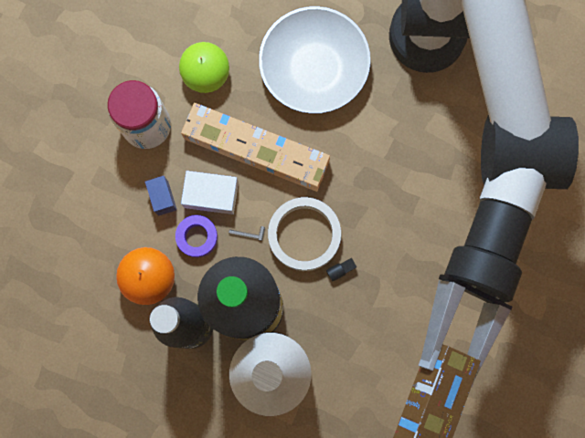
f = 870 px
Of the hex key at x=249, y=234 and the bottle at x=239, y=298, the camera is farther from the hex key.
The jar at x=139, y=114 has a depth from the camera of 111.0 cm.
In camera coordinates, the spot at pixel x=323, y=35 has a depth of 122.8 cm.
